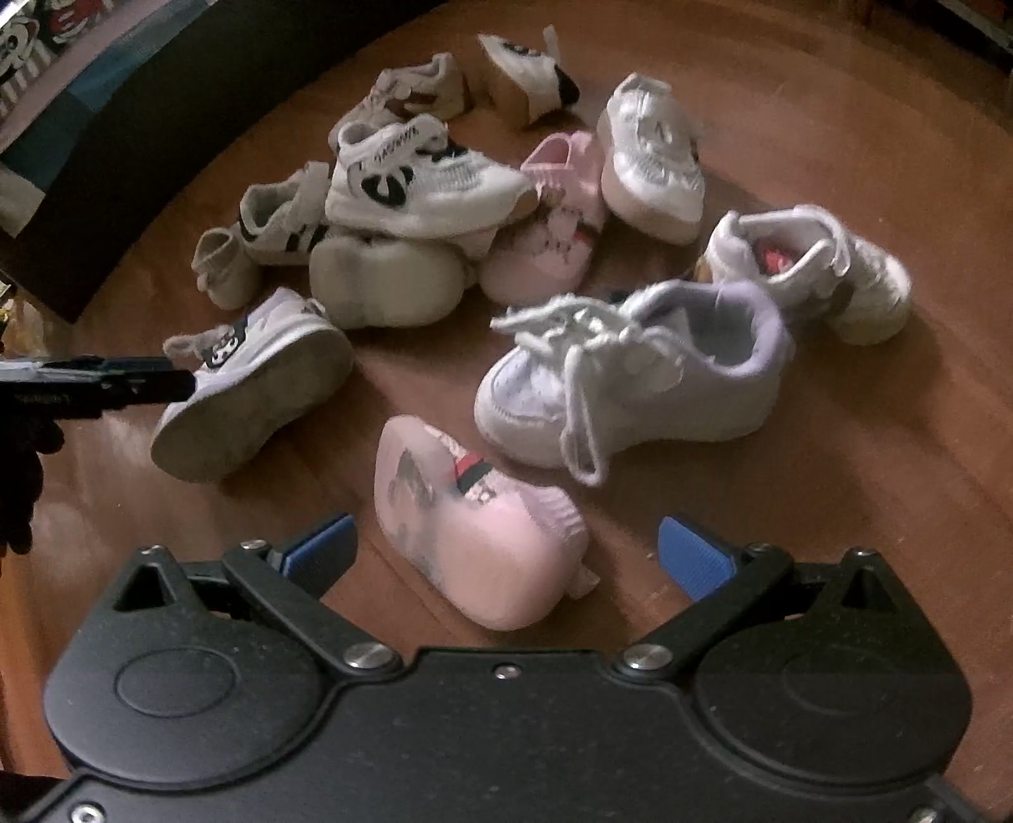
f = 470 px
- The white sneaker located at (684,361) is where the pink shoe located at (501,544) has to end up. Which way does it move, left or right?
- Right
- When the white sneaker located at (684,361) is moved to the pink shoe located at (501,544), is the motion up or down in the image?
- Down
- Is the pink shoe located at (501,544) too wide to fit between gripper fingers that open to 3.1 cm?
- Yes
